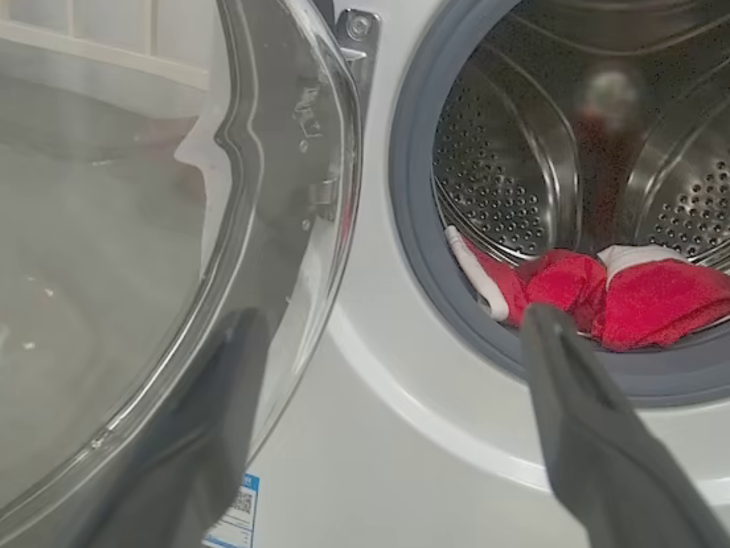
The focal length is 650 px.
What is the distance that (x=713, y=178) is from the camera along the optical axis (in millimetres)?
668

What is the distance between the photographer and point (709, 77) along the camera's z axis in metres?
0.626

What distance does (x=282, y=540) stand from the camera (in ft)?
2.081

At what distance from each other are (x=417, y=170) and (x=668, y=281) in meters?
0.229

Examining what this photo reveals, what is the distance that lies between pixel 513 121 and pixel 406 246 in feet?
1.058

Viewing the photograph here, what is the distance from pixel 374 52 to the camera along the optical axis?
417mm

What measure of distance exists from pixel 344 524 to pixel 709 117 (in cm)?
54.1

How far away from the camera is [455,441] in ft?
1.731

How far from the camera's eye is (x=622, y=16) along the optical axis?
0.624m

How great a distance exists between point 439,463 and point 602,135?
15.70 inches

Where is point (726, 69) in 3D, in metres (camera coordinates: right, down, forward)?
(0.361, -0.203, 0.616)

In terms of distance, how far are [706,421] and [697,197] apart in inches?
11.77

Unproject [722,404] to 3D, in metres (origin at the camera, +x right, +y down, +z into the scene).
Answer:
(0.259, 0.096, 0.465)

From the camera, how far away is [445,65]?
405mm

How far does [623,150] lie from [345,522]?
1.564ft

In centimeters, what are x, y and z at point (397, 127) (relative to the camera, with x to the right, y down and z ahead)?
(2.1, -9.9, 43.5)

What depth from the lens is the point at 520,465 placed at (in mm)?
524

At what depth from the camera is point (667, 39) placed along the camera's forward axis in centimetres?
61.7
